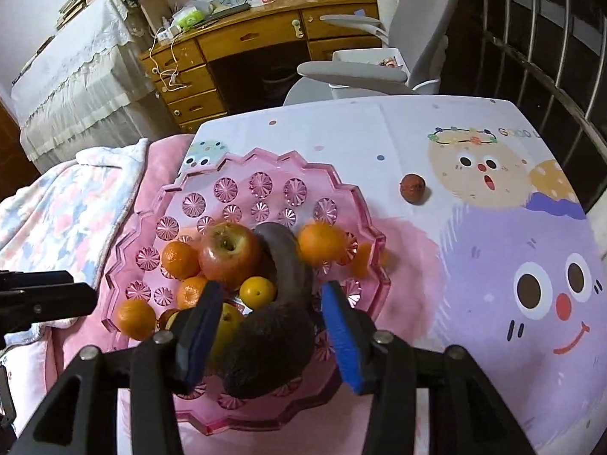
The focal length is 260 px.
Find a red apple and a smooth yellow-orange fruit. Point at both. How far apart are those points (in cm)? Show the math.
Red apple: pixel (229, 255), depth ≈ 23.5 cm
Smooth yellow-orange fruit: pixel (179, 257), depth ≈ 25.7 cm
Difference in the image plane ≈ 5.7 cm
Depth difference = 25.7 − 23.5 = 2.2 cm
Straight-line distance = √(difference in the image plane² + depth difference²) = √(5.7² + 2.2²) = 6.1 cm
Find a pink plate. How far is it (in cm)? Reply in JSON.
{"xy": [258, 188], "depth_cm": 29.7}
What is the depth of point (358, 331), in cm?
8.3
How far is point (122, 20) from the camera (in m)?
0.940
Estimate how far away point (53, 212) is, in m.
0.764
